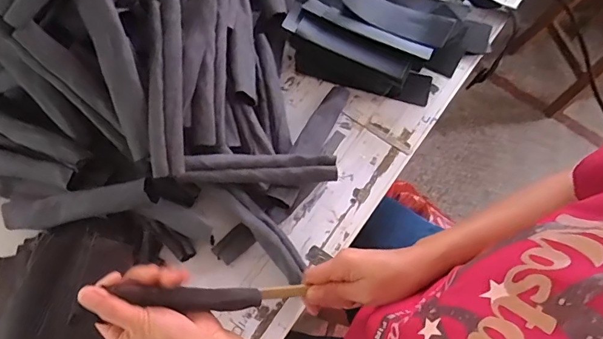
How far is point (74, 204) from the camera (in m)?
0.488
